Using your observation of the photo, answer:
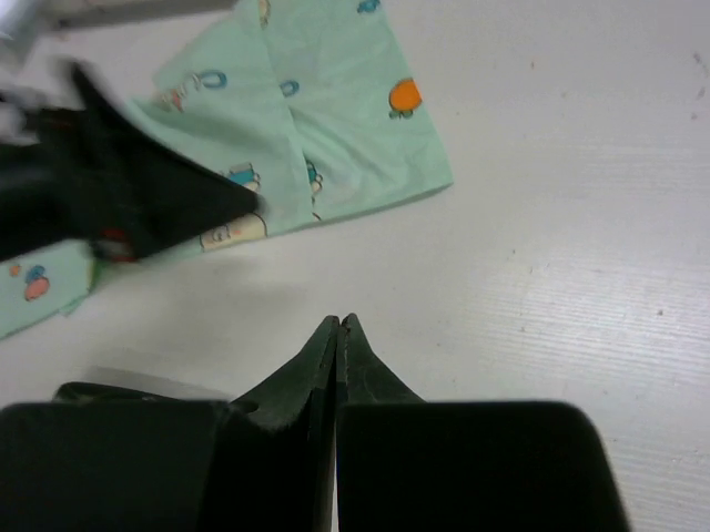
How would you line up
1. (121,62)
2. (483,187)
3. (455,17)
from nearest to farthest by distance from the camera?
(483,187) < (455,17) < (121,62)

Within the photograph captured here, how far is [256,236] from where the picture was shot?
401 mm

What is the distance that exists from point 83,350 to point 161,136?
0.796 feet

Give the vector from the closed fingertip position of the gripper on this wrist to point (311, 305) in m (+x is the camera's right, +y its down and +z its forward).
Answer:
(-0.033, 0.010, 0.212)

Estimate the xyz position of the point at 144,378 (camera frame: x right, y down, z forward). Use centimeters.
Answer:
(-18.9, 9.8, 38.8)

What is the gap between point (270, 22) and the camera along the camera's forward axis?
1.633ft

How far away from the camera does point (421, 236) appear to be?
349 millimetres

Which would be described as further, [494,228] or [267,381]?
[494,228]

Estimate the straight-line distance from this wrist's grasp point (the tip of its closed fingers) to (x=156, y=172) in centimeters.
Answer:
15.3

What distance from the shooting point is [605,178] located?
12.57 inches

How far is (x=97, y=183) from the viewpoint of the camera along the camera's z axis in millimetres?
213

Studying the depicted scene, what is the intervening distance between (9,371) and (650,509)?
0.56 m

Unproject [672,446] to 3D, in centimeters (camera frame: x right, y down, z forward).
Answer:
(18.7, 10.5, 25.7)

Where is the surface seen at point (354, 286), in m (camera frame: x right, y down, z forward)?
(-0.002, 0.014, 0.354)

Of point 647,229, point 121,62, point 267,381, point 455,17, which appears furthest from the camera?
point 121,62

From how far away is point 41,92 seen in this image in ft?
1.94

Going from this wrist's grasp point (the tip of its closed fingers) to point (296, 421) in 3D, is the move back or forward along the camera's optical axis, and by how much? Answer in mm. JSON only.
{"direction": "back", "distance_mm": 88}

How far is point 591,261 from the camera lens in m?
0.30

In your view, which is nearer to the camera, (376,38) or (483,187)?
(483,187)

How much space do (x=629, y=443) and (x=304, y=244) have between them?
0.27 metres

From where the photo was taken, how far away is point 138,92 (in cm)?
53.0

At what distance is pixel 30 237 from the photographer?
8.51 inches

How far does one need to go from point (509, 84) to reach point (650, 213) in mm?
155

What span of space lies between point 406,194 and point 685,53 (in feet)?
0.78

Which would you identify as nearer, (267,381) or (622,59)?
(267,381)

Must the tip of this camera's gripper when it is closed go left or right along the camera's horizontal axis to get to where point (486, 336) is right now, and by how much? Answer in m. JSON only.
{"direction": "right", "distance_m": 0.096}

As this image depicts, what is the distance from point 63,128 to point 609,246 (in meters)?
0.33
